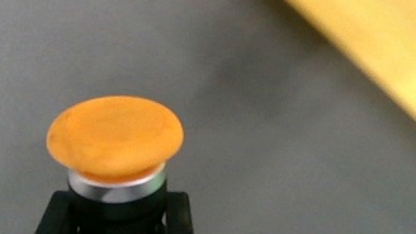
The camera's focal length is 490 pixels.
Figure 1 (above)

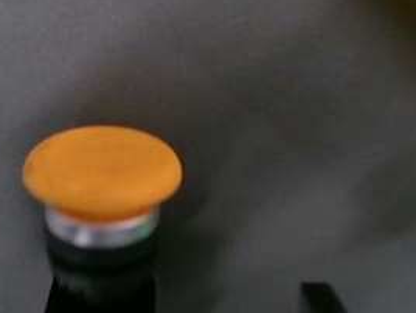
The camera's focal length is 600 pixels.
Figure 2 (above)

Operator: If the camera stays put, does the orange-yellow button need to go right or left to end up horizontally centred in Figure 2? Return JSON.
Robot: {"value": "right"}
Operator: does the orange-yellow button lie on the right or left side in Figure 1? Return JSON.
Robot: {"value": "left"}
